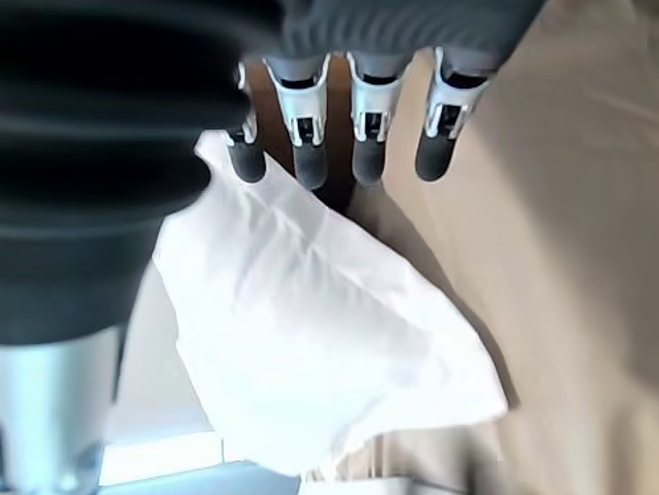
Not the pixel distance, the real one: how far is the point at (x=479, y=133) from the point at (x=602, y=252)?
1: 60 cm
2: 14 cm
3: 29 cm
2: 14 cm
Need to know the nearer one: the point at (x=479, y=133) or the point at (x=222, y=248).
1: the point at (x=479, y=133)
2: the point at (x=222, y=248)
1: the point at (x=479, y=133)
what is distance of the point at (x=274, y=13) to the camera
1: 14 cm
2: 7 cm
2: 7 cm
